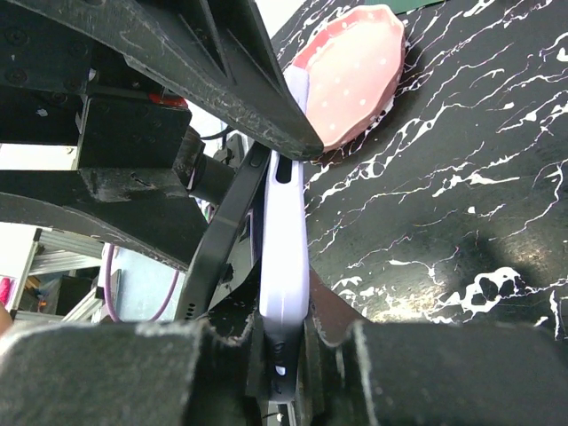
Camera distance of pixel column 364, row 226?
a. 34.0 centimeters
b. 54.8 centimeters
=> a.
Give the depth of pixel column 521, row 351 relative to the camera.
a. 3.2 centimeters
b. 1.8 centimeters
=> a.
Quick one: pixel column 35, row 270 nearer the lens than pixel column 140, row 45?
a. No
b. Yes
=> a.
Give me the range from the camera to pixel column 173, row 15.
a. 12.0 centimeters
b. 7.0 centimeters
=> a.
